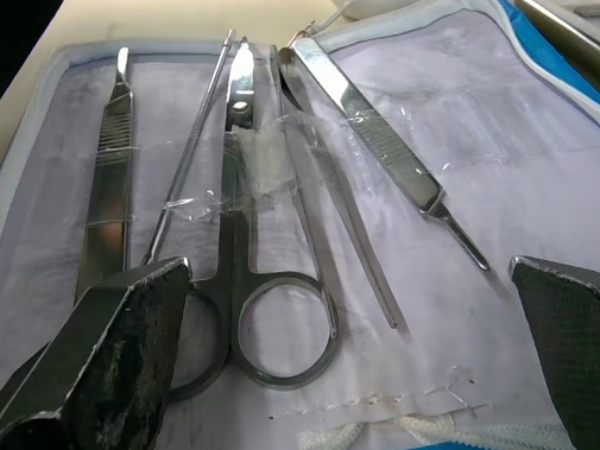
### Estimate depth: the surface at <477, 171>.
121 millimetres.

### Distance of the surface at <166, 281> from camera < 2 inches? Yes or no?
No.

